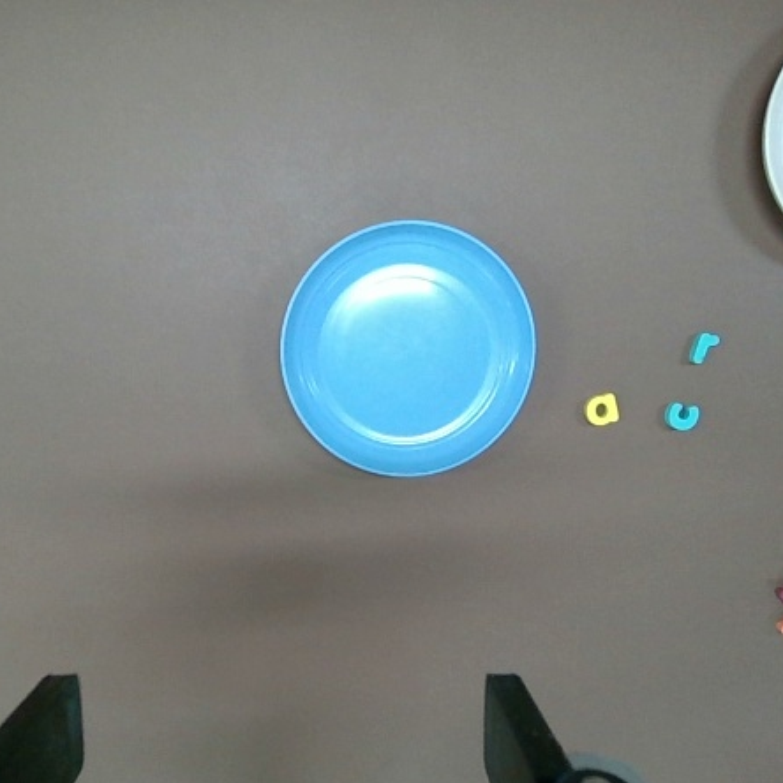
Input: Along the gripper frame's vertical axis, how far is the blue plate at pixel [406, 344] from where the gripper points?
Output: It's 9.7 cm up.
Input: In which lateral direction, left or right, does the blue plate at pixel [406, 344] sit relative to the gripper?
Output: I'd say right.
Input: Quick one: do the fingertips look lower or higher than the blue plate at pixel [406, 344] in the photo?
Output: The fingertips are lower in the photo.
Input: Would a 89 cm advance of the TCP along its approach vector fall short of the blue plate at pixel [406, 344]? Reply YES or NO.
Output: NO
